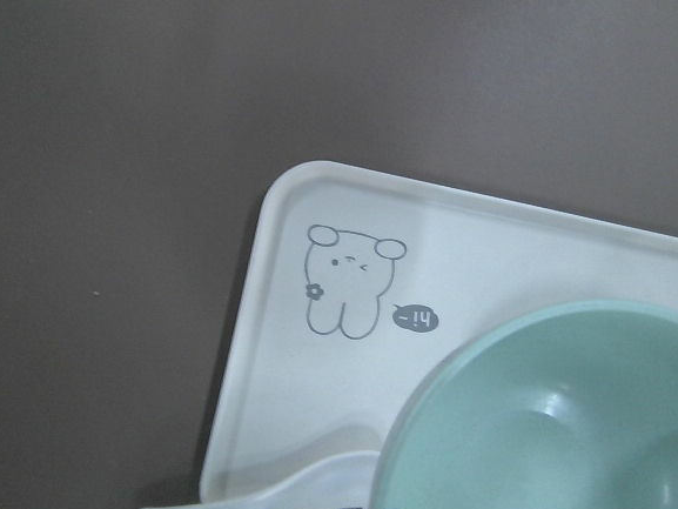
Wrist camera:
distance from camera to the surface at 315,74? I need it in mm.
319 millimeters
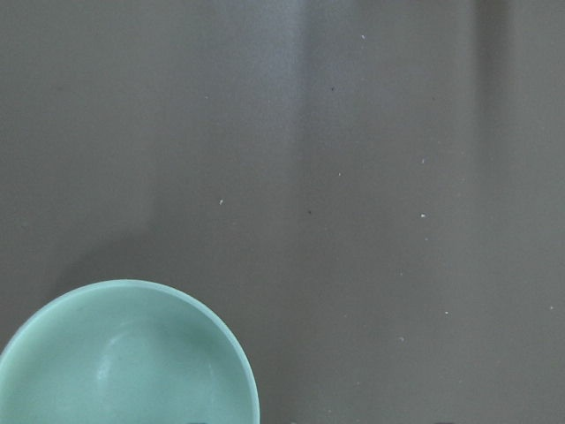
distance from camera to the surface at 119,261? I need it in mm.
263 millimeters
